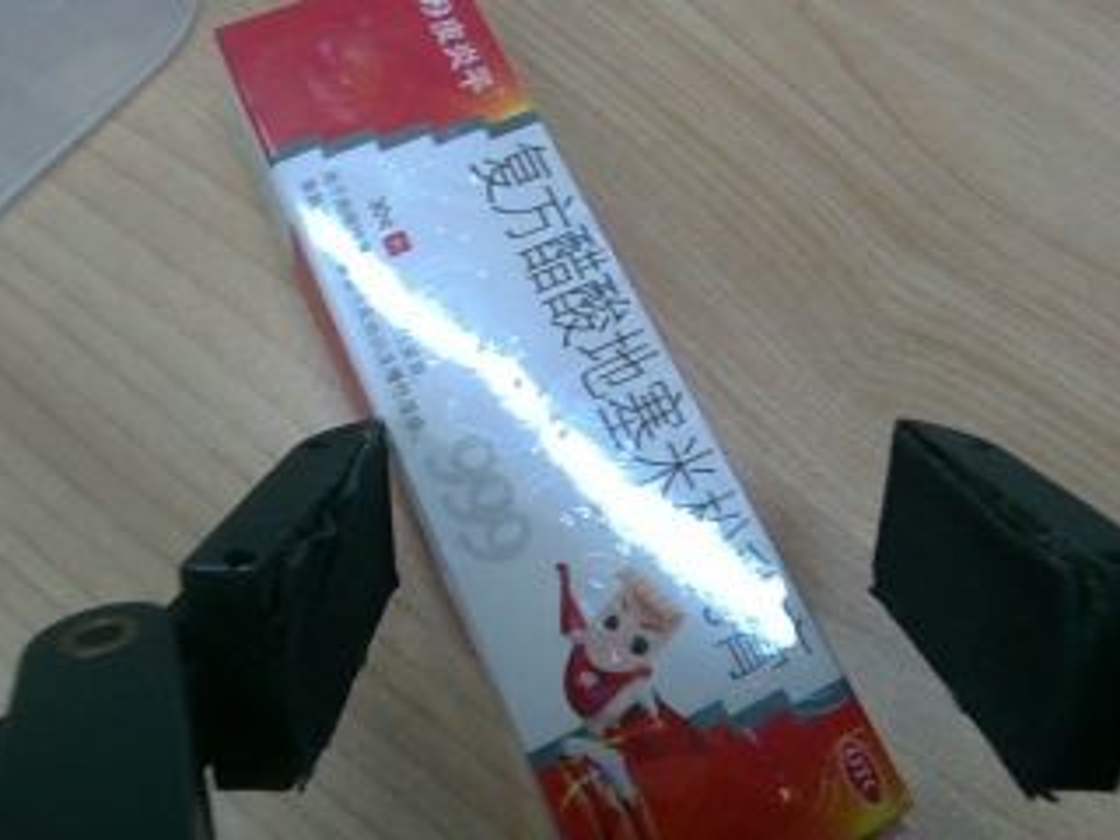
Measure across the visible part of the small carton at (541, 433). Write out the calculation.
Physical size ~ 3.8 cm
Opposite edges: (414, 502), (670, 364)
Size in the image = sqrt((670 - 414)**2 + (502 - 364)**2) = 291 px
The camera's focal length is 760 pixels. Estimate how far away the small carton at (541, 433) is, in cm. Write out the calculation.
Depth = focal length * physical size / size in the image = 760 * 3.8 / 291 = 9.9 cm
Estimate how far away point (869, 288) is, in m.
0.136
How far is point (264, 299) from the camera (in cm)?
12.8
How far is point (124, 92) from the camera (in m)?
0.136
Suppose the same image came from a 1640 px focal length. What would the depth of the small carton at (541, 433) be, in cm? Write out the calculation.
Depth = focal length * physical size / size in the image = 1640 * 3.8 / 291 = 21.4 cm
